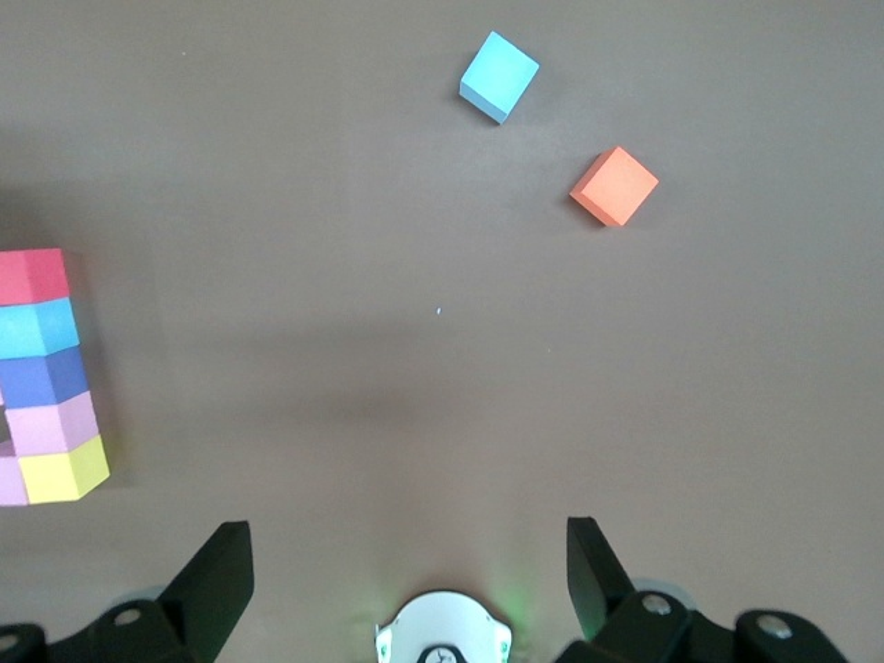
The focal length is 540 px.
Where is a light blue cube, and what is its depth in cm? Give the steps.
Location: (502, 72)
Endpoints: (473, 61), (521, 93)
Size in pixels = √((521 - 473)² + (93 - 61)²) = 58 px
Actual size ≈ 6.0 cm
Distance from the camera = focal length · actual size / size in pixels = 540 · 6.0 / 58 = 55.9 cm
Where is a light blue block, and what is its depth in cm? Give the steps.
Location: (35, 330)
Endpoints: (33, 304), (40, 356)
Size in pixels = √((40 - 33)² + (356 - 304)²) = 52 px
Actual size ≈ 6.0 cm
Distance from the camera = focal length · actual size / size in pixels = 540 · 6.0 / 52 = 62.3 cm
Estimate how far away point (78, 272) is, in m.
0.649
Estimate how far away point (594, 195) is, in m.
0.575
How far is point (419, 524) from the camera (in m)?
0.717
